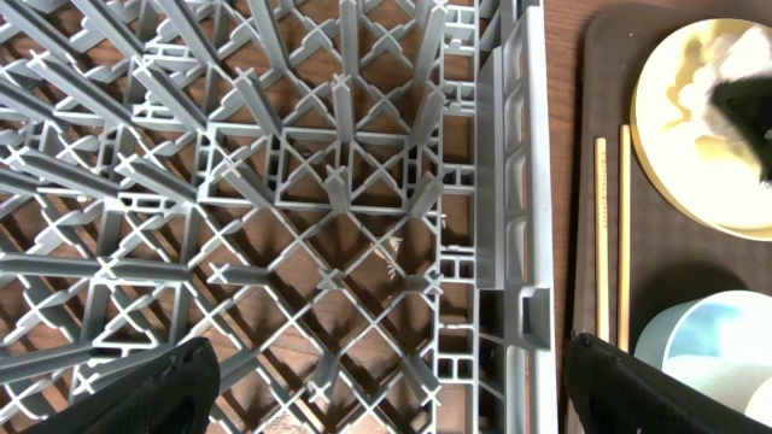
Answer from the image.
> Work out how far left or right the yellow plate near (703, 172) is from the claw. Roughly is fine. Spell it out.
twenty-six centimetres right
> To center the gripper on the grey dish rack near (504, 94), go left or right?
right
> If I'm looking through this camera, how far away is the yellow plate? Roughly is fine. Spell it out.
thirty-one centimetres
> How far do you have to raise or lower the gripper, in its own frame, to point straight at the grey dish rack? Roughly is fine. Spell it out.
three centimetres up
